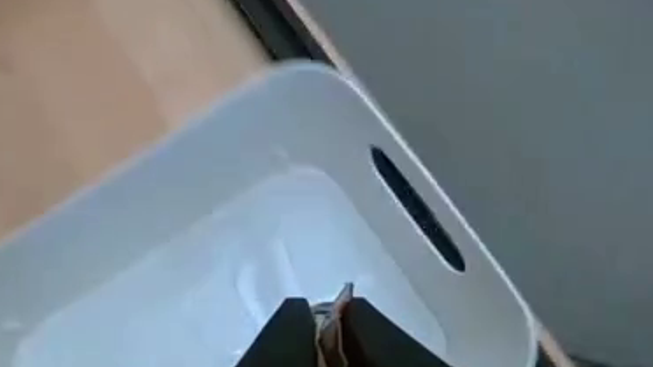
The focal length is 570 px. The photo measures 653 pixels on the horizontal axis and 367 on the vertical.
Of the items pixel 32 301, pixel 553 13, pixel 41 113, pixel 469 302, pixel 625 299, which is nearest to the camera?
pixel 469 302

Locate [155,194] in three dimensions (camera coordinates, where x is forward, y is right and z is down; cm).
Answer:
(22.7, -7.1, 0.4)

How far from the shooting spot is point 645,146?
1.206 meters

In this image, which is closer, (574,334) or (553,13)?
(574,334)

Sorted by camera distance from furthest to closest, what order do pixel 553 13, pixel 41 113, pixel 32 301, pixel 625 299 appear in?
pixel 553 13, pixel 625 299, pixel 41 113, pixel 32 301

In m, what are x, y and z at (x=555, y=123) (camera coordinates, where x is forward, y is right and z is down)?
(1.220, 0.464, -0.119)

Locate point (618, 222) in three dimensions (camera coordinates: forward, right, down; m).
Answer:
(1.151, 0.561, 0.077)

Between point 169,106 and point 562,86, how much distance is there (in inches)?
44.15

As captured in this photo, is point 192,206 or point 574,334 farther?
point 574,334

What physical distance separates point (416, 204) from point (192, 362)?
12.5cm

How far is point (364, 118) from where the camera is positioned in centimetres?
21.6

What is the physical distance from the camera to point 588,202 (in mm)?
1164

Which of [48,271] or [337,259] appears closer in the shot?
[48,271]

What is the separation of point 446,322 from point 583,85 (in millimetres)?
1145

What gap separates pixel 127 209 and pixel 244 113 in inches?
2.45

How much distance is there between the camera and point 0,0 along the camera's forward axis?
12.49 inches

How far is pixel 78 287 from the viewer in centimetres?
25.2

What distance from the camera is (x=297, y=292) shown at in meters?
0.263

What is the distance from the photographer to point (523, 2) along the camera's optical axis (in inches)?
51.90

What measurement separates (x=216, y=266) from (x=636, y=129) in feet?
3.861

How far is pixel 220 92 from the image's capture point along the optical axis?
0.982 ft

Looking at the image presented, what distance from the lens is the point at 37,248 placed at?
207 millimetres

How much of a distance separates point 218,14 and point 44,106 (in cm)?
10.7
